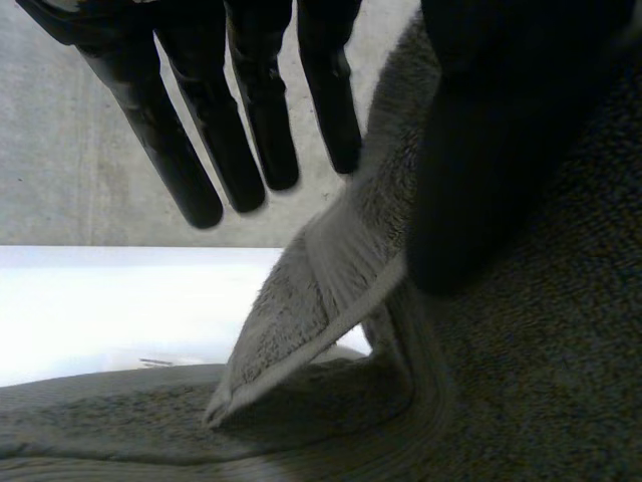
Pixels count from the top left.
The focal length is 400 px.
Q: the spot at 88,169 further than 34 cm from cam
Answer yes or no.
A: yes
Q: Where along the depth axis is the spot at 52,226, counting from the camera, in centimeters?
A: 54.1 cm
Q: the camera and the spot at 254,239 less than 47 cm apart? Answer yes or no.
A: no
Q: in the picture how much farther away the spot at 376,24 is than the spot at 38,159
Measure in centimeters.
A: 24.7 cm
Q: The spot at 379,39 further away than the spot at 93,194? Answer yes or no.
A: yes
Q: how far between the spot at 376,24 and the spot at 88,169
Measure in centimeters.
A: 58.6 cm
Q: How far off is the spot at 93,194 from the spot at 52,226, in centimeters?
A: 6.9 cm
